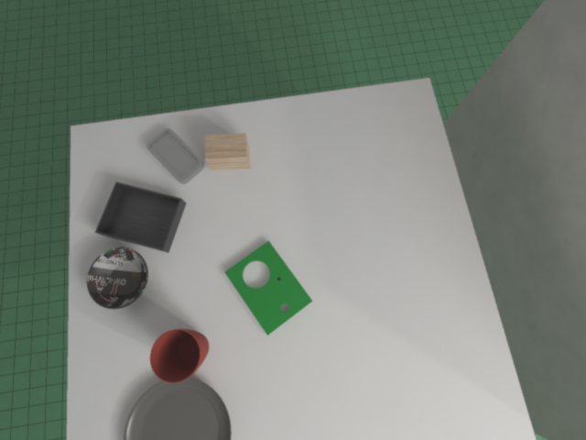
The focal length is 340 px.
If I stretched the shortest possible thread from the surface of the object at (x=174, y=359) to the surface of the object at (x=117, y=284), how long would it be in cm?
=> 8.8
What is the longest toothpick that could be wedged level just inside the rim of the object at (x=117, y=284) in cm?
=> 9.4
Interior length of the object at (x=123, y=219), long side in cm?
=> 11.6
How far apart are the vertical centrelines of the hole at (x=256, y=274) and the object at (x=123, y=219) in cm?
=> 22.5
